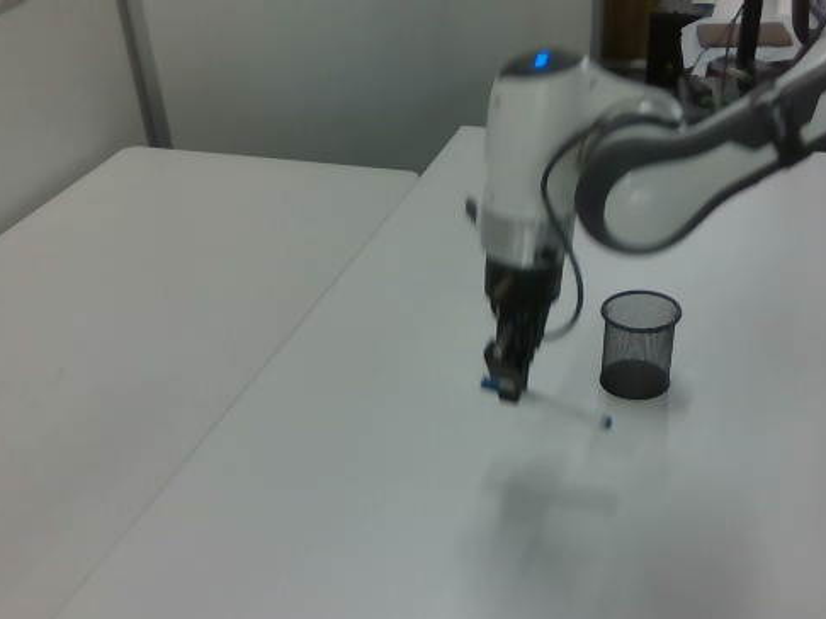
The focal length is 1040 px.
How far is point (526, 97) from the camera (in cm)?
85.3
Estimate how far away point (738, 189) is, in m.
0.804
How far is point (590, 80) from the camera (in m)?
0.859
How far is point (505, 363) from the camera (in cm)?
99.0
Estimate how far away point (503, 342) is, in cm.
99.1
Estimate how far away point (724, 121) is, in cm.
77.9
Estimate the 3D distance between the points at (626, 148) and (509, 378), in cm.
29.1
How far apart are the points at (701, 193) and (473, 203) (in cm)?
25.7
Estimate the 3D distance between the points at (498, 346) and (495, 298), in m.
0.045
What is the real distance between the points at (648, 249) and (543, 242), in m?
0.120
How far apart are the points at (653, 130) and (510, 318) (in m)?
0.239
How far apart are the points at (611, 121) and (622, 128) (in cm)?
2.7
